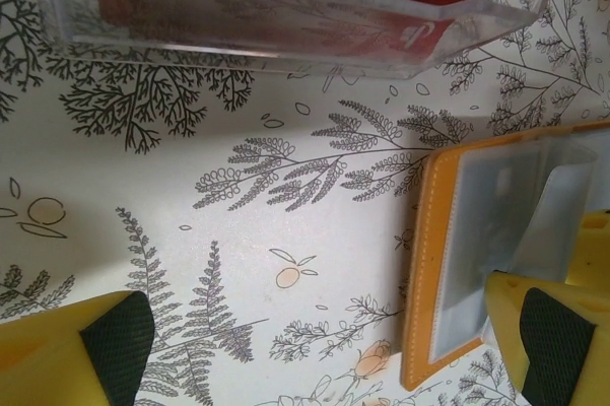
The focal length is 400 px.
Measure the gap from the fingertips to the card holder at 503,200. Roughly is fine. That's about 0.10 metres.
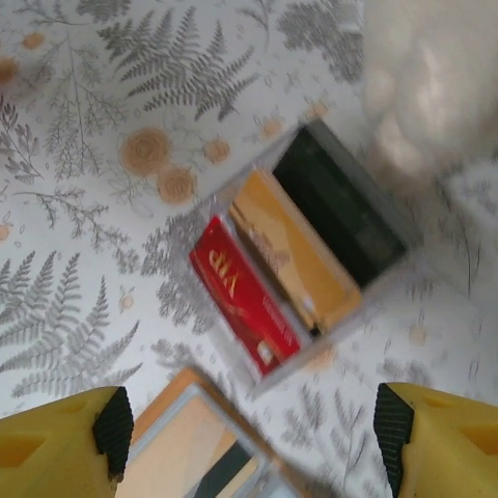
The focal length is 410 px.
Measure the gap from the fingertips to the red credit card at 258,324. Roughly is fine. That's about 0.13 metres.
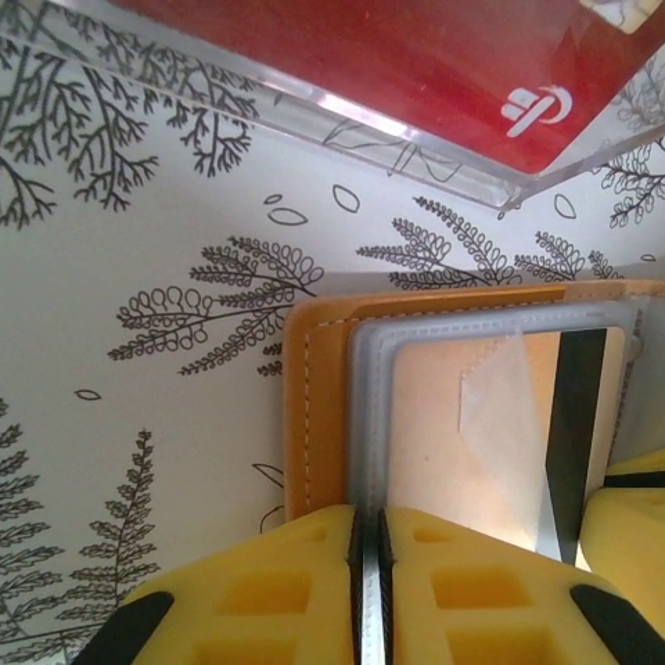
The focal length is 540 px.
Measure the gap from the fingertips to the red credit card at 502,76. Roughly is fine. That's about 0.07 metres.
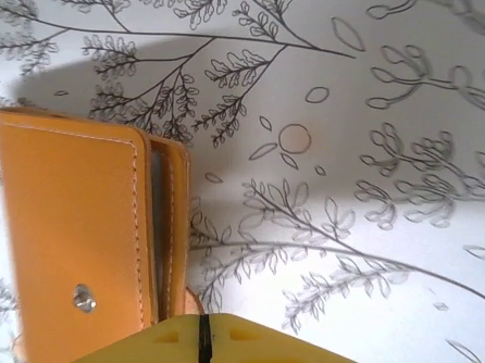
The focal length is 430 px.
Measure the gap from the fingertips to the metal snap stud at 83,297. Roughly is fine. That's about 0.05 metres.
